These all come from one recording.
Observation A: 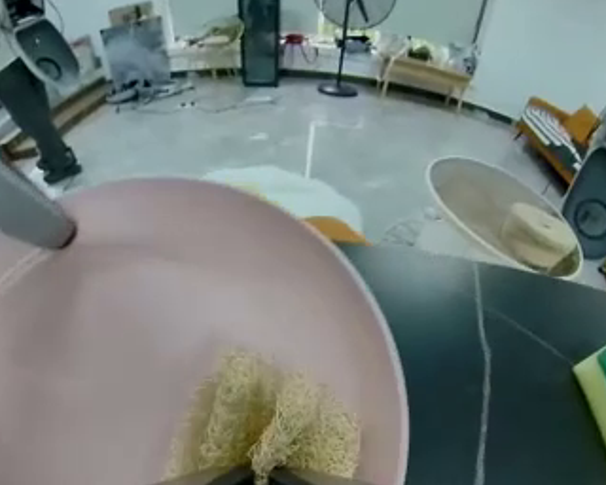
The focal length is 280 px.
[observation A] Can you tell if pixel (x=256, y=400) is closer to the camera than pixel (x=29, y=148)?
Yes.
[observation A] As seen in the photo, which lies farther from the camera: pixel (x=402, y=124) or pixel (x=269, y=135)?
Pixel (x=402, y=124).
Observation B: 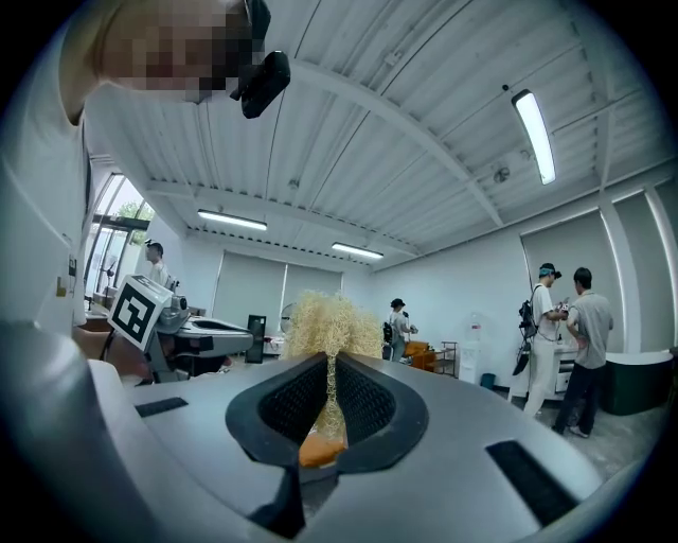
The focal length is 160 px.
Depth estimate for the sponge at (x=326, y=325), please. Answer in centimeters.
11 centimeters.
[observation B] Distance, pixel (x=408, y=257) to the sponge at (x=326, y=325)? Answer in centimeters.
410 centimeters.
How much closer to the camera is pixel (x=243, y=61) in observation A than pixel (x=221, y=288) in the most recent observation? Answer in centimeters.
57 centimeters.
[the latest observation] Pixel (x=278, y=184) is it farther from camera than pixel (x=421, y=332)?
No.
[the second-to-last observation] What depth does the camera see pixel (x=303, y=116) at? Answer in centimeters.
231 centimeters.
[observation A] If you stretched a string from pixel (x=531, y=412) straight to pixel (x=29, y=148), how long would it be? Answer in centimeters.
327 centimeters.
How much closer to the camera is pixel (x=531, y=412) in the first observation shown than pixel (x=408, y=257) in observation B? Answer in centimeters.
367 centimeters.
